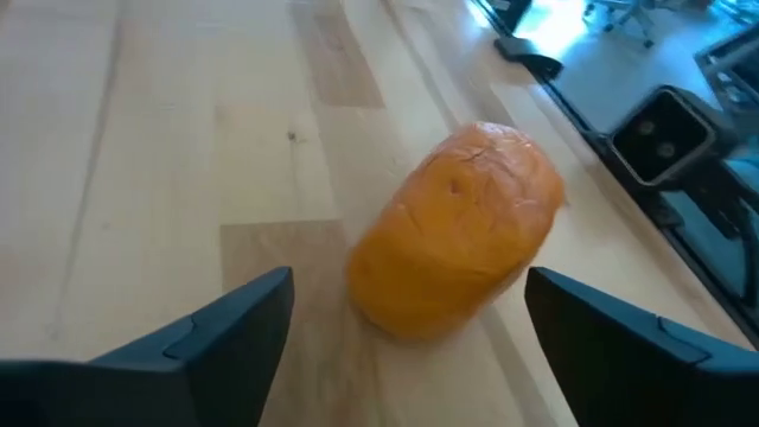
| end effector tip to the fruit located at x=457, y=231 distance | 2.0 cm |
